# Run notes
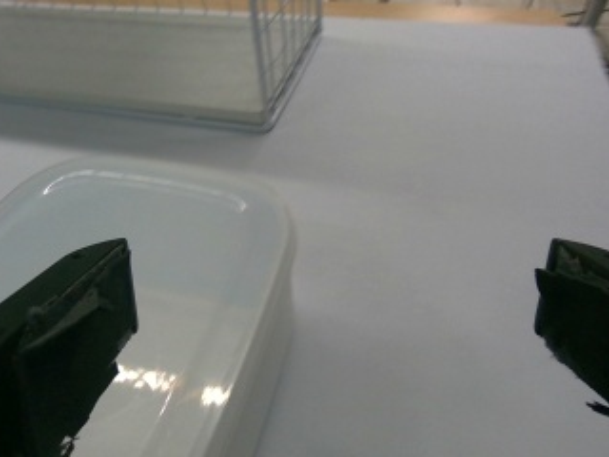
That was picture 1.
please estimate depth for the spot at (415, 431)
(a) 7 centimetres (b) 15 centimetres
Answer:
(b) 15 centimetres
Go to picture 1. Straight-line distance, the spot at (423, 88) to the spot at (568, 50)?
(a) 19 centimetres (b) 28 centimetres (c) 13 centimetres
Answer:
(c) 13 centimetres
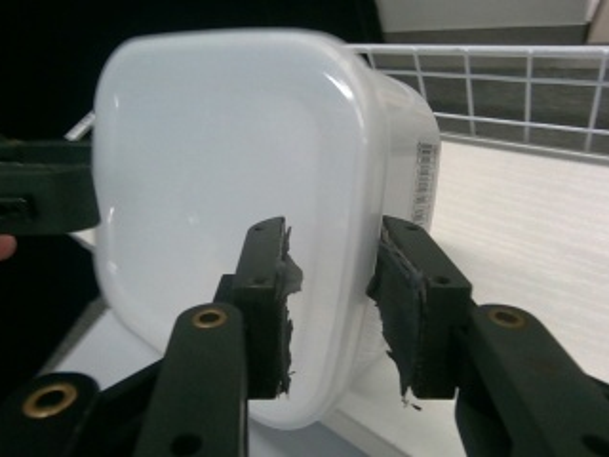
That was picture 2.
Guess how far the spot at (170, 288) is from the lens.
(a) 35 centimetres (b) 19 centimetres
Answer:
(b) 19 centimetres
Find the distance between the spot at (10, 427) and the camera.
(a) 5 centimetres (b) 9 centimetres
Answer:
(a) 5 centimetres
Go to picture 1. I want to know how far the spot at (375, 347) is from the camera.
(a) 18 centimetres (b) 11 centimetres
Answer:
(a) 18 centimetres
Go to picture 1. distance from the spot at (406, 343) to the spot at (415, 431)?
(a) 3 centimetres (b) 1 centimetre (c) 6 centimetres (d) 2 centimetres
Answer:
(a) 3 centimetres
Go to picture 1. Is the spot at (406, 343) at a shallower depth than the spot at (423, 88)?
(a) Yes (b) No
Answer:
(a) Yes
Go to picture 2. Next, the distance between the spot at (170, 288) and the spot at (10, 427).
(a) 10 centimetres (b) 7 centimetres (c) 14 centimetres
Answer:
(c) 14 centimetres
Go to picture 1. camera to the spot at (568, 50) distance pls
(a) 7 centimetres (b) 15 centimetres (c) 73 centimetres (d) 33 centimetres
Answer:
(d) 33 centimetres
